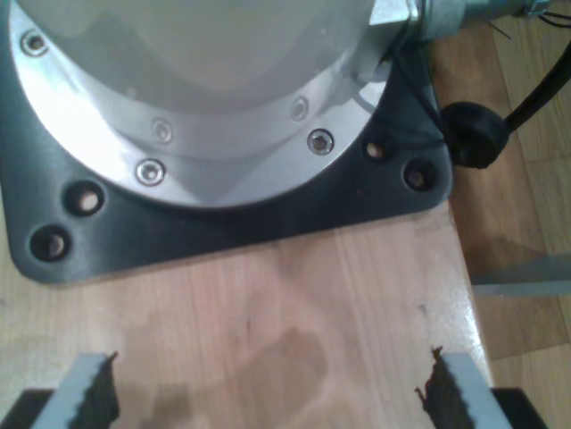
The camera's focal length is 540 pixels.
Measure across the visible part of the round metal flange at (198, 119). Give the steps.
Actual span ≈ 10.0 cm
Endpoints: (24, 91), (350, 144)
Span in pixels = √((350 − 24)² + (144 − 91)²) = 330 px
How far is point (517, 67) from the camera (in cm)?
113.6
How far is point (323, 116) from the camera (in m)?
0.121
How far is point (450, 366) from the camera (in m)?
0.118
